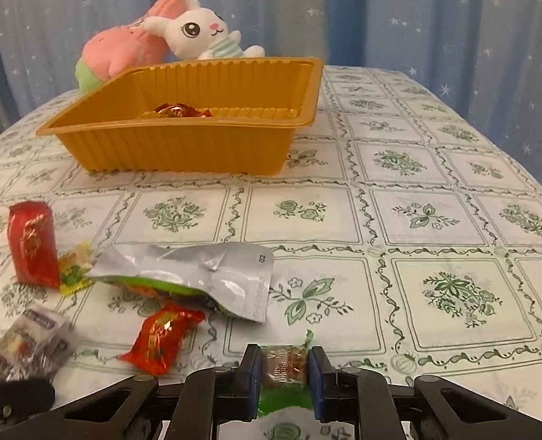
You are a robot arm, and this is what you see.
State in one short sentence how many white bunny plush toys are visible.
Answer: There is one white bunny plush toy.
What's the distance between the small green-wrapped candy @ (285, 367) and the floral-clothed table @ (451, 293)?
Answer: 13.3 centimetres
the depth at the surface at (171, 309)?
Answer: 17.5 centimetres
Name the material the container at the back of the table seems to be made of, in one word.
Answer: Plastic
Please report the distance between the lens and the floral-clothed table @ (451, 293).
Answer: 19.5 centimetres
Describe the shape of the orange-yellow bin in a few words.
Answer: Rectangular with sloping sides
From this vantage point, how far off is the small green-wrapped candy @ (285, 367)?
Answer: 11.6 centimetres
